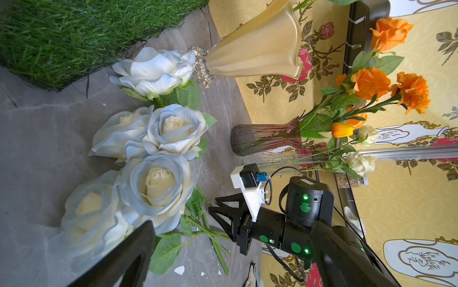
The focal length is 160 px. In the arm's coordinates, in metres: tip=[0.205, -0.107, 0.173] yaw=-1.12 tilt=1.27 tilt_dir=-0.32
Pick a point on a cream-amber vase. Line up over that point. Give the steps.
Cream-amber vase: pixel (260, 49)
Spot straight below the gripper: (122, 218)
Error right in the image ≈ 0.147 m
Error up in the image ≈ 0.255 m
Image right, in the arm's axes = (cos(yaw), sin(yaw)) = (cos(-1.12), sin(-1.12)) = (0.436, -0.900)
Image up, in the arm's axes = (-sin(yaw), cos(yaw)) = (0.900, 0.436)
Move = error right * image right + error up * image up = 0.147 * (0.436, -0.900) + 0.255 * (0.900, 0.436) = (0.294, -0.021) m
New position = tip + move = (0.205, -0.107) + (0.294, -0.021) = (0.499, -0.128) m
Distance to move = sqrt(0.294^2 + (-0.021)^2) = 0.295 m
Already lined up (within 0.02 m)? 0.295 >= 0.02, so no
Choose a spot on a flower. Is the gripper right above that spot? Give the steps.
Flower: pixel (392, 30)
Spot straight below the gripper: (122, 218)
Error right in the image ≈ 0.251 m
Error up in the image ≈ 0.294 m
Image right, in the arm's axes = (cos(yaw), sin(yaw)) = (cos(-1.12), sin(-1.12)) = (0.436, -0.900)
Image up, in the arm's axes = (-sin(yaw), cos(yaw)) = (0.900, 0.436)
Move = error right * image right + error up * image up = 0.251 * (0.436, -0.900) + 0.294 * (0.900, 0.436) = (0.374, -0.098) m
New position = tip + move = (0.205, -0.107) + (0.374, -0.098) = (0.579, -0.205) m
Distance to move = sqrt(0.374^2 + (-0.098)^2) = 0.387 m
Lined up (within 0.02 m)? 0.387 >= 0.02, so no
